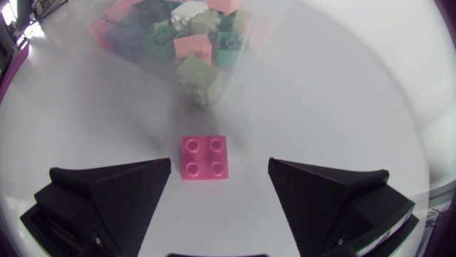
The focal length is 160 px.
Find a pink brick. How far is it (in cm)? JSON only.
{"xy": [205, 157], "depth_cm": 10.7}
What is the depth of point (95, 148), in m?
0.118
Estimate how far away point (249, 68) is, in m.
0.168
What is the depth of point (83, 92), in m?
0.139
